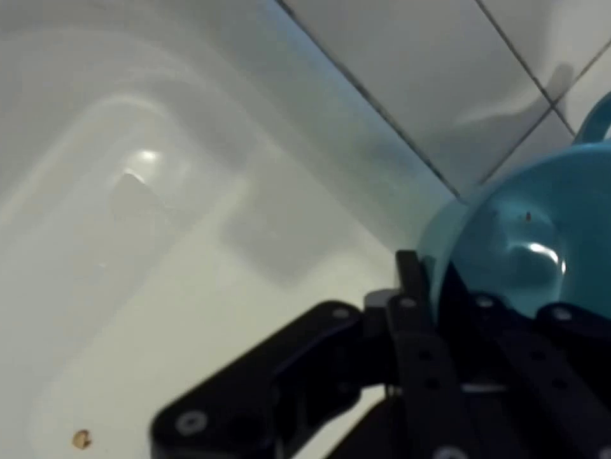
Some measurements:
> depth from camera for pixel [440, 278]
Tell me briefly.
Approximately 13.4 centimeters.
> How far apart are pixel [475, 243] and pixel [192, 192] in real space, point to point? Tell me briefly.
Straight line: 23.5 centimeters.
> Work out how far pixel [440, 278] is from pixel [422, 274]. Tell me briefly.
My estimate is 1.0 centimeters.
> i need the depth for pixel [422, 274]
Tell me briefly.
It's about 14.4 centimeters away.
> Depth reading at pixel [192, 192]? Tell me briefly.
35.9 centimeters.
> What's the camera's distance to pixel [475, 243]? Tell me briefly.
Its depth is about 18.3 centimeters.
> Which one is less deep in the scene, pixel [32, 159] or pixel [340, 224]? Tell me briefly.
Should be pixel [32, 159].
